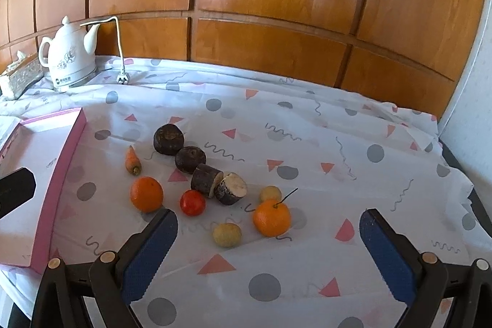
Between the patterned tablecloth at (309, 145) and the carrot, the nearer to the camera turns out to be the carrot.
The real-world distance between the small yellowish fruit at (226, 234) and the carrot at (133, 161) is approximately 158 mm.
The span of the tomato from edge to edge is 30 mm.
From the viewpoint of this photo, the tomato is 225 mm away.
